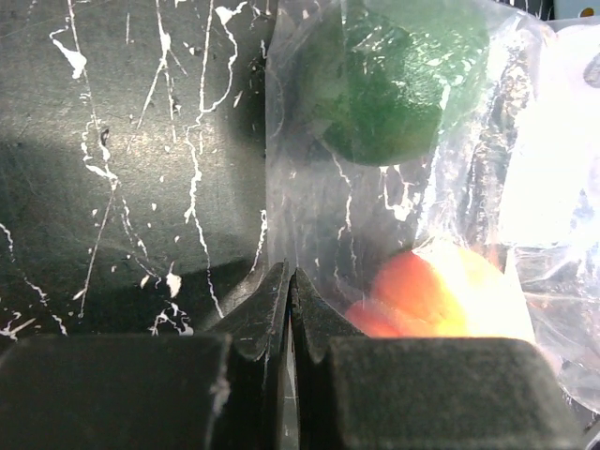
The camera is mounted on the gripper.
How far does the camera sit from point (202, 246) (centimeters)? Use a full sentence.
The distance from the camera to point (202, 246) is 14.6 centimeters.
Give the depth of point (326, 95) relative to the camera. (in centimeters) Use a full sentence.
In this image, the depth of point (326, 95) is roughly 13.6 centimeters.
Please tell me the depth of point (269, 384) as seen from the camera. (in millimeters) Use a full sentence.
The depth of point (269, 384) is 63 millimeters.
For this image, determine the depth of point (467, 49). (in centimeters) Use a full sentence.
Along the camera's viewing axis, point (467, 49) is 12.3 centimeters out.
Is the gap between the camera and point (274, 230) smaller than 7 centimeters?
no
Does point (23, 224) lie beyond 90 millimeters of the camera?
yes
